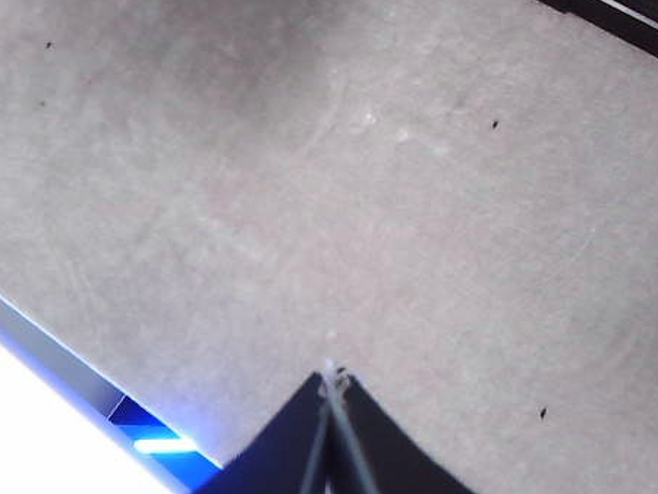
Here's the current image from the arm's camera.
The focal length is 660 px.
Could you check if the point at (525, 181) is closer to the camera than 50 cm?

Yes.

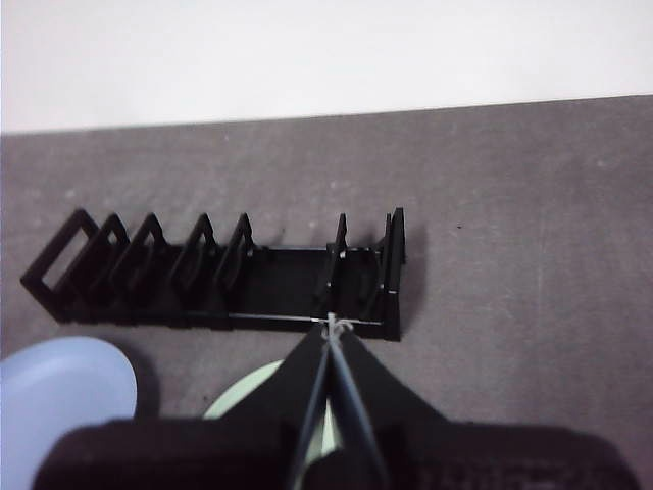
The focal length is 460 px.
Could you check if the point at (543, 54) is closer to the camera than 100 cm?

Yes.

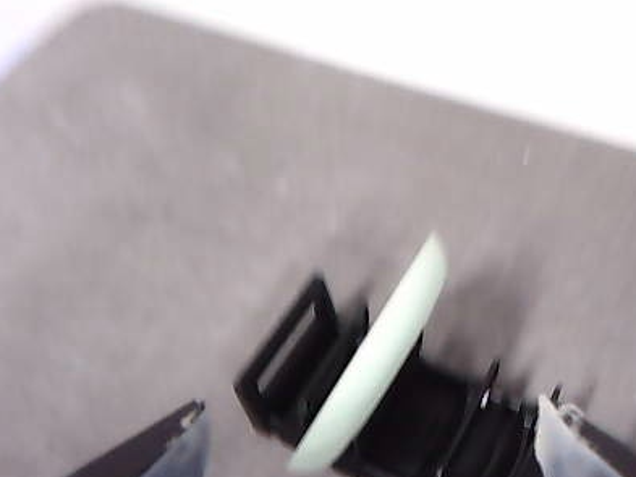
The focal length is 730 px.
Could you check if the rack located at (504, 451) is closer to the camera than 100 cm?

Yes.

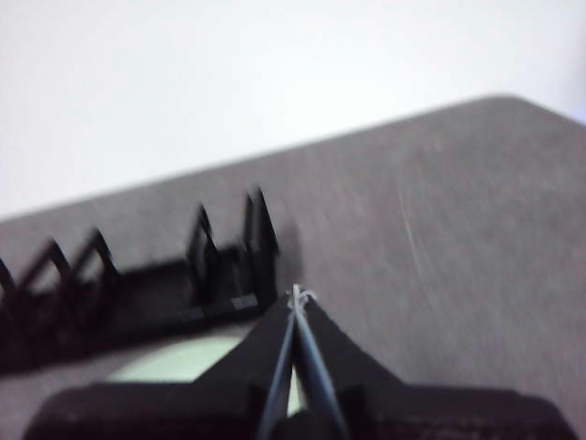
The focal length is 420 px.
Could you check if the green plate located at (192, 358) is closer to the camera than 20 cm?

No.

